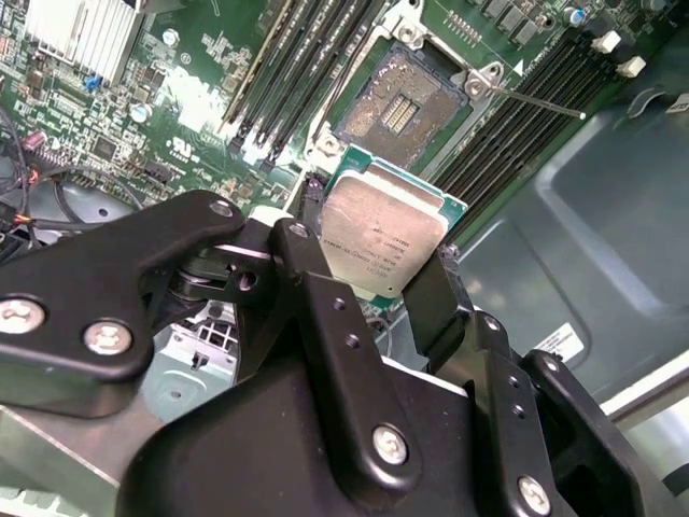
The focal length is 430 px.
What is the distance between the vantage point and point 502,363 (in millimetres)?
101

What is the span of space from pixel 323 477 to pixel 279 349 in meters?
0.04

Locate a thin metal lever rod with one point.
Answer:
[547,106]

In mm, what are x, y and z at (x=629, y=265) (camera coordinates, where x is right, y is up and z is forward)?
(122, -4, 180)

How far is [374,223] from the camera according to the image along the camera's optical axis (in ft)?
0.47

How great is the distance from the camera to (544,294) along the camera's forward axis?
0.21 m

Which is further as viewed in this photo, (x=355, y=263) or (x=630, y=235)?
(x=630, y=235)

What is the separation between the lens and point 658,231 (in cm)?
17.7

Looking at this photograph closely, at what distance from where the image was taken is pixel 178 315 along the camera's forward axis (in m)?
0.10

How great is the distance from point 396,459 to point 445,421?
2.5 cm

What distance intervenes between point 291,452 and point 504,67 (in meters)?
0.23

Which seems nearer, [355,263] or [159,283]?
[159,283]

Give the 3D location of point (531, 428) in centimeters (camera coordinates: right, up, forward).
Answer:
(3.7, -3.4, 8.4)

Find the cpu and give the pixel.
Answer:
(382, 228)

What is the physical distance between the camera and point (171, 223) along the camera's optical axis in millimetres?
93

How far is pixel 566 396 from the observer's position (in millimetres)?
104

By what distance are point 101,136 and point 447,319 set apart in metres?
0.22

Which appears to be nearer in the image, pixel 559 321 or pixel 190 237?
pixel 190 237

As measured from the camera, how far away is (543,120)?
238mm
